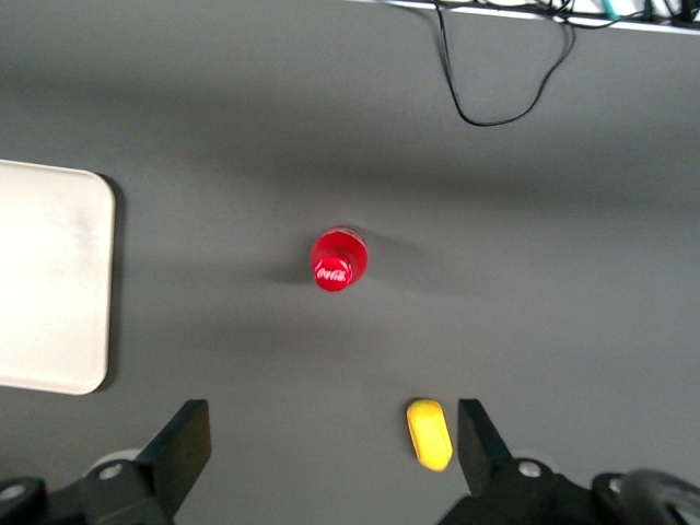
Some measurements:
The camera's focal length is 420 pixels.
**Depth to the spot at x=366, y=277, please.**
About 49 centimeters.

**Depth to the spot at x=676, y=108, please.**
About 46 centimeters.

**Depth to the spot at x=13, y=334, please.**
About 50 centimeters.

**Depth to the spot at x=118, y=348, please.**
About 51 centimeters.

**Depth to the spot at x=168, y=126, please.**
About 47 centimeters.

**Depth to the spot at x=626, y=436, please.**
About 52 centimeters.

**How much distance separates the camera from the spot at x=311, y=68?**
Somewhere near 46 centimeters.

